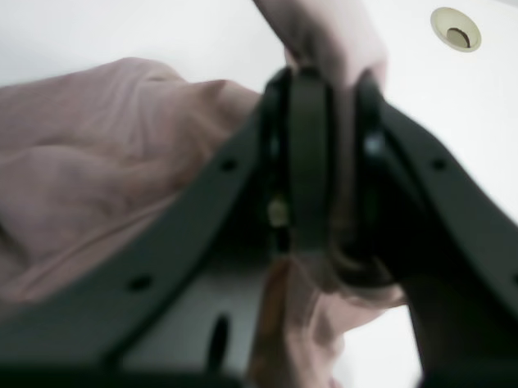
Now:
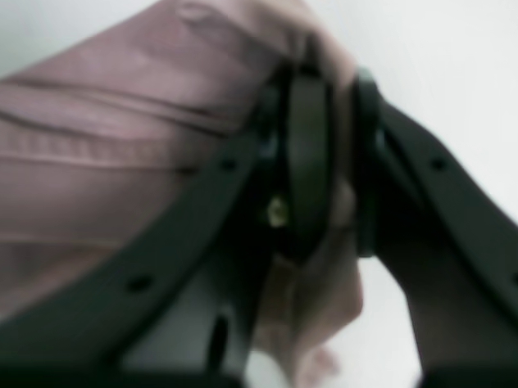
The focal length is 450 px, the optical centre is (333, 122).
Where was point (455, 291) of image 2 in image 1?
on the gripper
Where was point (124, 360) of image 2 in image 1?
on the gripper
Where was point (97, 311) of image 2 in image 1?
on the gripper
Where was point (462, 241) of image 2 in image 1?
on the gripper
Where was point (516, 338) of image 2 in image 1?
on the gripper
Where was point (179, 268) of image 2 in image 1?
on the gripper
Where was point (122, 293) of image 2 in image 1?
on the gripper
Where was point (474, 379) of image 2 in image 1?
on the gripper
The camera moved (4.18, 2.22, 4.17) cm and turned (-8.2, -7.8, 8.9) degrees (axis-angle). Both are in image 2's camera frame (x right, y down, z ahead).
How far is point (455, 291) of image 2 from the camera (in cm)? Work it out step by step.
In image 1: it moves with the camera, so can't triangulate
Depth by eye ≈ 6.8 cm
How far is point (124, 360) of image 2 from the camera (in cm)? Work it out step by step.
In image 1: it moves with the camera, so can't triangulate
Depth by eye ≈ 4.8 cm
